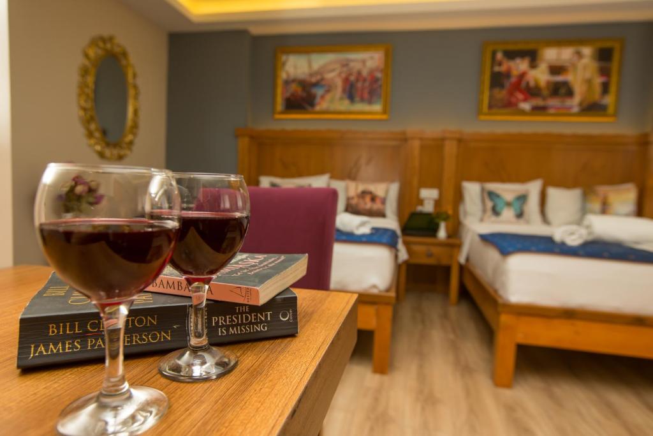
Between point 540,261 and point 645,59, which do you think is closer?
point 540,261

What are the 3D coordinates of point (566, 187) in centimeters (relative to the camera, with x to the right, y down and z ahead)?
(230, -29, 387)

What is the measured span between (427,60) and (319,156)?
1459 mm

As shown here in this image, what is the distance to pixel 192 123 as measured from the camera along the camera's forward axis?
4.39 metres

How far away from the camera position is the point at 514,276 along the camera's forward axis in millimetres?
1995

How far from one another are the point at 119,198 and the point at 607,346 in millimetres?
2309

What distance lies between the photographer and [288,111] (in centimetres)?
437

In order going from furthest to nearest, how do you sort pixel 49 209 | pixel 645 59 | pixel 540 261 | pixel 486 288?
1. pixel 645 59
2. pixel 486 288
3. pixel 540 261
4. pixel 49 209

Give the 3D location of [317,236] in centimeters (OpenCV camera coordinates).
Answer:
(-3, 5, 112)

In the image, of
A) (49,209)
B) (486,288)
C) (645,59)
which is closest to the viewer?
(49,209)

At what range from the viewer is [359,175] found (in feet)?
13.8

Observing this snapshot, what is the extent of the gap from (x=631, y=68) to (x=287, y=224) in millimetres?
4208

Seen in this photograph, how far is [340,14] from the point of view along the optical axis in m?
3.79

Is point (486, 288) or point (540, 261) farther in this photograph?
point (486, 288)

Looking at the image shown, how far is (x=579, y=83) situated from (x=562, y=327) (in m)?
2.89

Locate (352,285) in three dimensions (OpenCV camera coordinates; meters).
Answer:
(0.14, 0.37, 2.21)

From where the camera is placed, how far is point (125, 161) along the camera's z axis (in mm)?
3777

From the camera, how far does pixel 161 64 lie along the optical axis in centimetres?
430

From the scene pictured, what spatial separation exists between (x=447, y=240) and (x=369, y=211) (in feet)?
2.34

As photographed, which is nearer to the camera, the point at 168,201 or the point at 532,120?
the point at 168,201

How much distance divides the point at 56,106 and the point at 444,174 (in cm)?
332

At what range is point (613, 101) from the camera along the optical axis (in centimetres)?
380

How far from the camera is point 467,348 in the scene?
2.50 m
